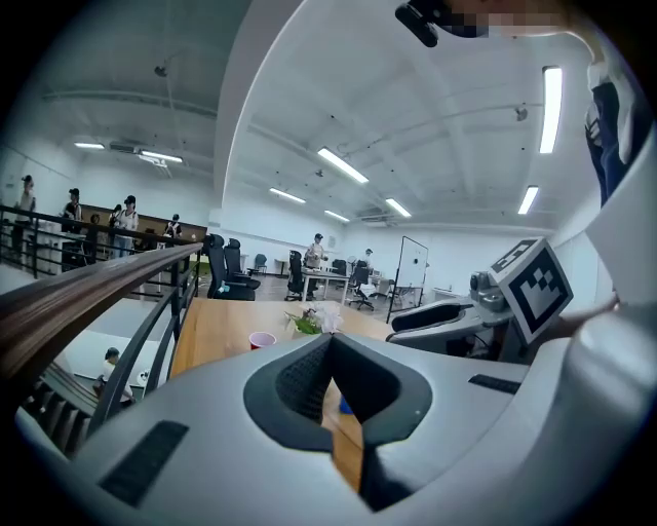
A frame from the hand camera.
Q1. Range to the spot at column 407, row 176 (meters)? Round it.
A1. Estimated at 3.80 m.

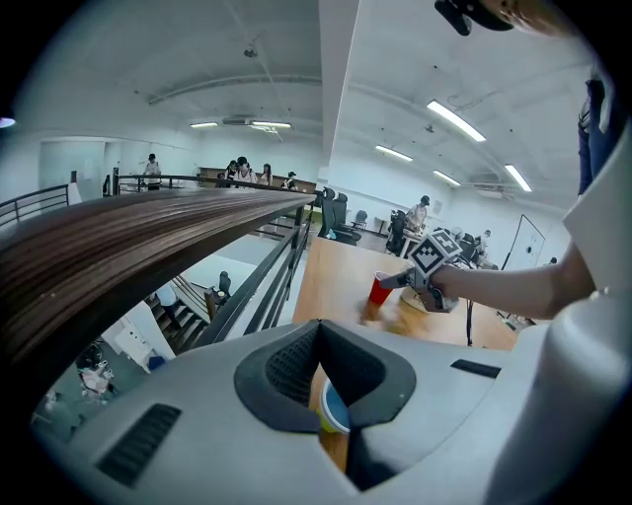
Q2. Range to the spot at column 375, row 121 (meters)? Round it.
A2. Estimated at 3.32 m.

